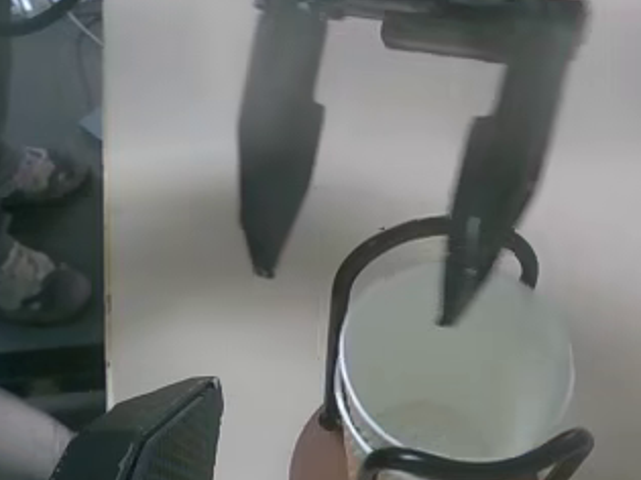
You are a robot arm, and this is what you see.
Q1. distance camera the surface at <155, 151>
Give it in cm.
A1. 43.4 cm

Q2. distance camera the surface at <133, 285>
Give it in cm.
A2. 38.0 cm

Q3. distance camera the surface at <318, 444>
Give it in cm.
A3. 32.9 cm

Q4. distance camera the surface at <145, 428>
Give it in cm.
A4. 8.0 cm

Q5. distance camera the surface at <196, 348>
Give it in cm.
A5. 35.9 cm

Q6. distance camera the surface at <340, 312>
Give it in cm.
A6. 25.6 cm

